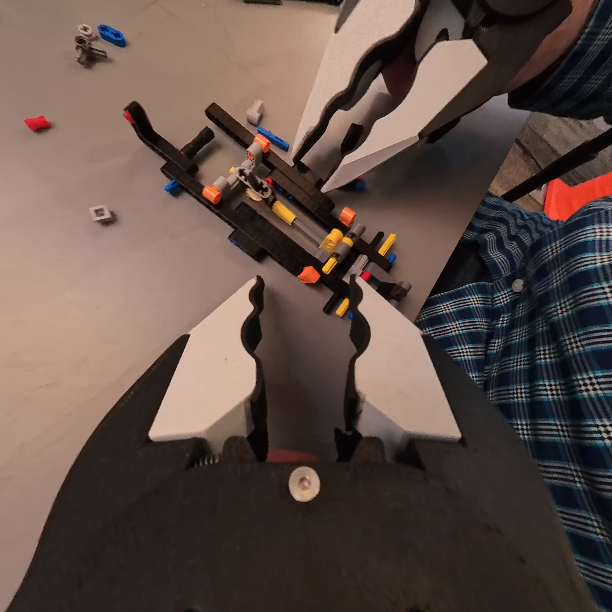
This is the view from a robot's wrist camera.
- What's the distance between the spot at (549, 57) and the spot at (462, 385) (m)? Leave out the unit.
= 0.239
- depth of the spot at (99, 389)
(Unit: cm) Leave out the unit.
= 12.9
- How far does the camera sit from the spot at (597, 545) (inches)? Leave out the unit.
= 4.7
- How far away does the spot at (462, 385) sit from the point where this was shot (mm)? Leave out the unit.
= 73
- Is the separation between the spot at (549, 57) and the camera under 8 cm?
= no
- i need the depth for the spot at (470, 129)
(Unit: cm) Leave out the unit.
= 24.2
